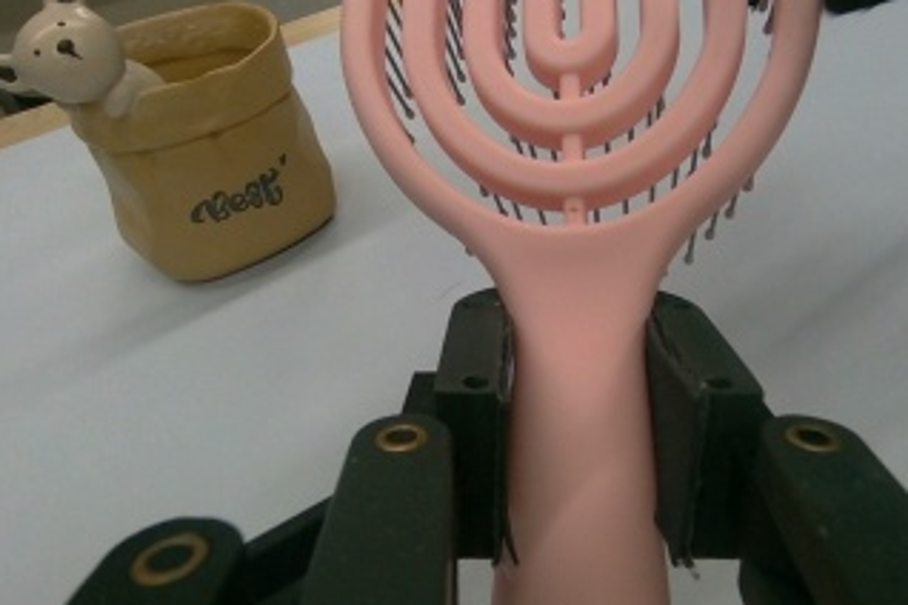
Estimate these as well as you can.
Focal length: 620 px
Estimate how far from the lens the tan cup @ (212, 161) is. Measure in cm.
Around 21.2 cm.
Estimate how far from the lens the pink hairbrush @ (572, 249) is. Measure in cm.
Around 8.2 cm.
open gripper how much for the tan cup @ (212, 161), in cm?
Around 7.2 cm.
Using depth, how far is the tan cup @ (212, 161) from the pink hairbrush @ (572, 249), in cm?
Around 17.5 cm.
